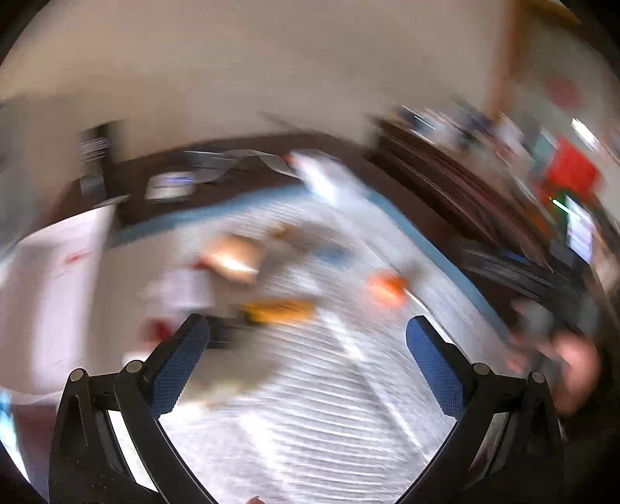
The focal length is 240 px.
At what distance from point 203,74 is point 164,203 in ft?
1.37

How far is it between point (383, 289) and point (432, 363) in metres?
0.20

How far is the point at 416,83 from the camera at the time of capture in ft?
2.43

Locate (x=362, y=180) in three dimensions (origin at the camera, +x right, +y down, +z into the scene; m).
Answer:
(0.111, -0.147, 0.454)

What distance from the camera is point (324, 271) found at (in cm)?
29.4

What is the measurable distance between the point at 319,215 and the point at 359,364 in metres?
0.23

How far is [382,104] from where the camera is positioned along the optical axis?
775 millimetres

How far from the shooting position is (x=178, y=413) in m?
0.16

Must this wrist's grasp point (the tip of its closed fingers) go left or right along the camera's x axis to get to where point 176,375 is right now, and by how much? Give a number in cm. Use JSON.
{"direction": "left", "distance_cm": 4.9}

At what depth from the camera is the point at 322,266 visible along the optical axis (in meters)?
0.30

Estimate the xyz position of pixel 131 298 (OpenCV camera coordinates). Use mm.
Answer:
(-216, 55, 233)

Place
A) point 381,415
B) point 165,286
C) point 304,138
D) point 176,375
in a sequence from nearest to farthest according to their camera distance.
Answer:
point 176,375
point 381,415
point 165,286
point 304,138

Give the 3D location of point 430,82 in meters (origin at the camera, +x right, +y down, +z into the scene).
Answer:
(0.549, -0.761, 0.752)

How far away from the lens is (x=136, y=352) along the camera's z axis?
0.19 m

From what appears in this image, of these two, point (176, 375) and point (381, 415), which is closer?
point (176, 375)

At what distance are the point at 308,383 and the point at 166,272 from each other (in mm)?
214

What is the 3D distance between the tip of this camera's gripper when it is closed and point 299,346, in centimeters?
11.2

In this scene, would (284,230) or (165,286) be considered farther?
(284,230)

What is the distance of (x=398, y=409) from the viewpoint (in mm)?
184

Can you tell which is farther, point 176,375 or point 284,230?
point 284,230

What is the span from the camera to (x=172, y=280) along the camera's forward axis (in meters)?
0.23

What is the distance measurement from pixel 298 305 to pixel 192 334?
0.561 feet

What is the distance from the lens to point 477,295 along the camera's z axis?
0.944 ft

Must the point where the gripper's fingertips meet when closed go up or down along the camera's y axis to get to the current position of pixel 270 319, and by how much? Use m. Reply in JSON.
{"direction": "down", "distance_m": 0.034}

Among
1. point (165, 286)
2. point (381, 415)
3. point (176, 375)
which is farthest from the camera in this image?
point (165, 286)

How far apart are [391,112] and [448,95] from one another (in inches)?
15.90

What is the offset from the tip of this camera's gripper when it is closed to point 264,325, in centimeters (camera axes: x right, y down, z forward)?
(-4.3, 4.0, 10.7)
